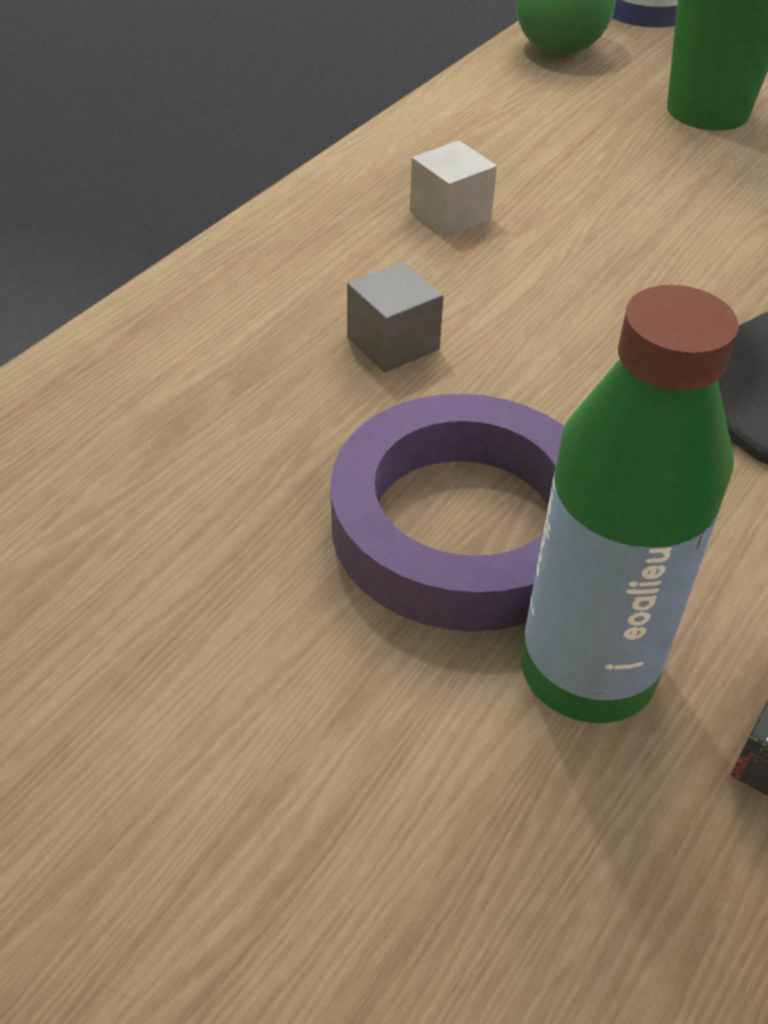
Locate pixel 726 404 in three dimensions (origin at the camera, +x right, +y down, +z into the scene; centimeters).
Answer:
(15.7, -4.9, 50.5)

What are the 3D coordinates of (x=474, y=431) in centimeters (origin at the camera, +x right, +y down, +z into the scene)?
(3.9, -3.5, 47.4)

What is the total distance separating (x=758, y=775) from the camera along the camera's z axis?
1.225 ft

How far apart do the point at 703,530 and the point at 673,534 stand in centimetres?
1.3

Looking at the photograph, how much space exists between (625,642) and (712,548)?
0.372 ft

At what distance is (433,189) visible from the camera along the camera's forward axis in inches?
23.60

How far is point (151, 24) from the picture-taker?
2391 millimetres

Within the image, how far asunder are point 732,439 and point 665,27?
44.5 cm

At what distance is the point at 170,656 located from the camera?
0.41 metres

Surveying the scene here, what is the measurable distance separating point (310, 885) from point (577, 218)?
0.42 m

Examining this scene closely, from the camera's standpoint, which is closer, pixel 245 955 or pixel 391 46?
pixel 245 955

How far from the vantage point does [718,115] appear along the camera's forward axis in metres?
0.69

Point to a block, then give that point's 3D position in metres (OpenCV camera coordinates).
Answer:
(452,188), at (0.037, -0.173, 0.589)

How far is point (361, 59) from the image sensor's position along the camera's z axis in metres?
2.29

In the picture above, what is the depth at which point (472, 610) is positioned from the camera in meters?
0.41

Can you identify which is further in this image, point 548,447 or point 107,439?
point 107,439

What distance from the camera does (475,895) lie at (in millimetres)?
352

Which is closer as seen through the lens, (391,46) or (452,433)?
(452,433)
